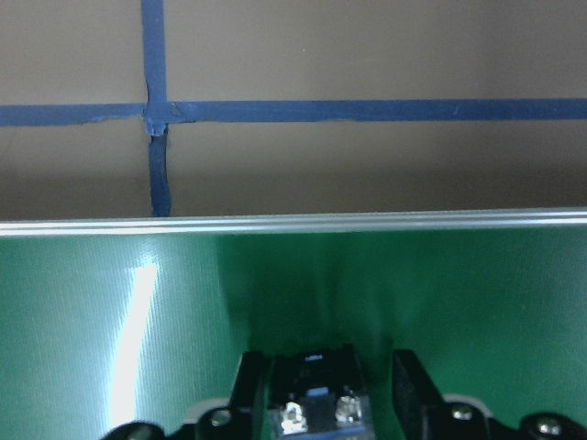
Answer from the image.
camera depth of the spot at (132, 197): 211 mm
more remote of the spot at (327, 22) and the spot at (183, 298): the spot at (327, 22)
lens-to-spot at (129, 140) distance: 206 mm
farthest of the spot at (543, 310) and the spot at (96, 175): the spot at (96, 175)
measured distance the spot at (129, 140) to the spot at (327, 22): 109 mm
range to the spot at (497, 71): 204 mm
